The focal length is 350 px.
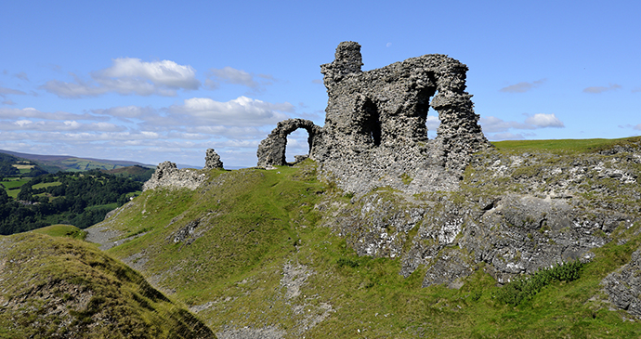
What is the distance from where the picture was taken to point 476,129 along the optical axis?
29797 mm

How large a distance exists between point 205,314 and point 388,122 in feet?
77.5

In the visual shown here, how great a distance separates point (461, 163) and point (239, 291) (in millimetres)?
20230

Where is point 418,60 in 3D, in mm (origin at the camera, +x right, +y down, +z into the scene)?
(9089, -10080, 32875)

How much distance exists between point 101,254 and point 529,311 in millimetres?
17839

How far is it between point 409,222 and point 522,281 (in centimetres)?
839

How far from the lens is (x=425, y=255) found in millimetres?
21516

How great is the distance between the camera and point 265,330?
21.4m

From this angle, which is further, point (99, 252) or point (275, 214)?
point (275, 214)

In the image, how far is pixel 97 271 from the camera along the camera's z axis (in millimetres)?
12320

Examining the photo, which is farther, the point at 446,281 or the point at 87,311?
the point at 446,281

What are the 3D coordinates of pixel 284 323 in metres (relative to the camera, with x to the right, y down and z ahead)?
(-2.15, 9.28, 21.33)

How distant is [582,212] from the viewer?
56.5ft

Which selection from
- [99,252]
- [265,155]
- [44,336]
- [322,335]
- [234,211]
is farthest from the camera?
[265,155]

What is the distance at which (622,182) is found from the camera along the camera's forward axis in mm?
18297

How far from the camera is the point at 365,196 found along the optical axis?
31.3 metres

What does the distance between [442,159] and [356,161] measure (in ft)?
37.9

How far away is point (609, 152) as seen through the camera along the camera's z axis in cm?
2439

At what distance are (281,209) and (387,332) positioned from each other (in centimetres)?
2320

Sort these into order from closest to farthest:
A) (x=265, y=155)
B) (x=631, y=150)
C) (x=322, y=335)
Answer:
(x=322, y=335) → (x=631, y=150) → (x=265, y=155)

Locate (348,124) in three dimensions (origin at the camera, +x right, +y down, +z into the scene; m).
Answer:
(3.24, -5.10, 40.53)

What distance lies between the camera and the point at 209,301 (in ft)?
89.5

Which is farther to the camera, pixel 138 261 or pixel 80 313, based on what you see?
pixel 138 261
